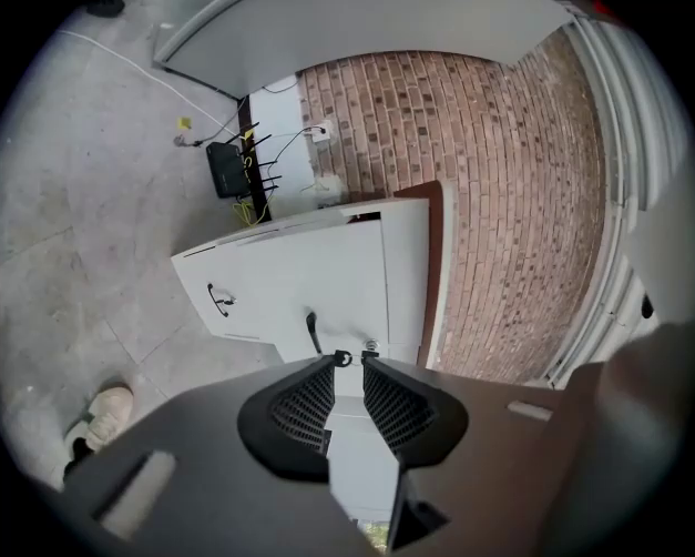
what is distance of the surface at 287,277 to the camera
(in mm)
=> 340 mm
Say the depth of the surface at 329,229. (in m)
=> 0.277 m
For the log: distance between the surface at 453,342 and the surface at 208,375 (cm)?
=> 149.0 cm
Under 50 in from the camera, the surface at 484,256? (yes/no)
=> yes
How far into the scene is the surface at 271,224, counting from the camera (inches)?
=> 12.0 in
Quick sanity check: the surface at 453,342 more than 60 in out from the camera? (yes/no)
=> no
